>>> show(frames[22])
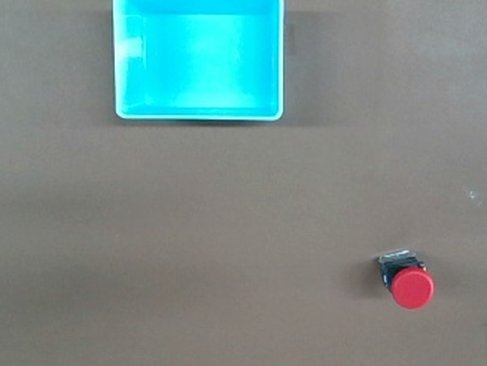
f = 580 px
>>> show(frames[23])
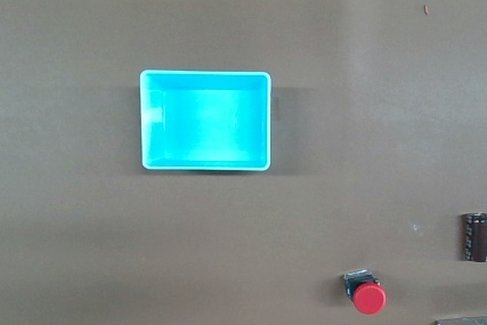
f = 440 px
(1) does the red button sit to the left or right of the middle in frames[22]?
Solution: right
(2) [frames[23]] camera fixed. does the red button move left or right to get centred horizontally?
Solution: left
